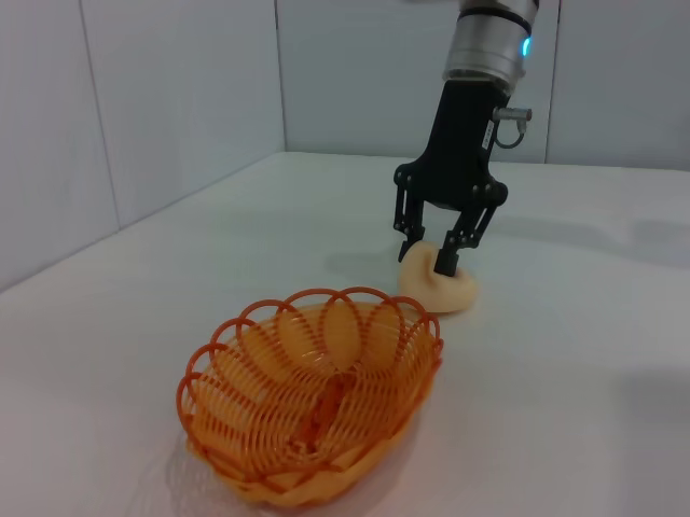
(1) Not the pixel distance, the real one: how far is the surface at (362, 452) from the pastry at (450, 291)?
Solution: 20.4 centimetres.
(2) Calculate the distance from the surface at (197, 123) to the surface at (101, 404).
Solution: 45.5 centimetres.
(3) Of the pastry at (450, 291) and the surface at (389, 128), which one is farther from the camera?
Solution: The surface at (389, 128).
